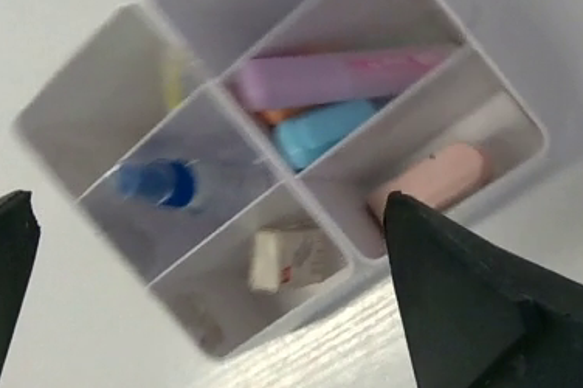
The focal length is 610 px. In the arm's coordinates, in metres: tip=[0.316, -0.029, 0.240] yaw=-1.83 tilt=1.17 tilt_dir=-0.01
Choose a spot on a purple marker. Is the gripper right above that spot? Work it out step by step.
Purple marker: pixel (275, 83)
Going straight down, the gripper lands at: (424, 244)
Offset right in the image ≈ -0.029 m
Offset up in the image ≈ 0.063 m
Image right, in the arm's axes = (cos(yaw), sin(yaw)) = (cos(-1.83), sin(-1.83)) = (-0.256, -0.967)
Image up, in the arm's axes = (-sin(yaw), cos(yaw)) = (0.967, -0.256)
Move = offset right · image right + offset up · image up = -0.029 · (-0.256, -0.967) + 0.063 · (0.967, -0.256) = (0.068, 0.012) m
Target = tip + move = (0.316, -0.029) + (0.068, 0.012) = (0.384, -0.017) m
Distance to move = √(0.068² + 0.012²) = 0.069 m
Lined up (within 0.02 m)? 0.069 ≥ 0.02, so no
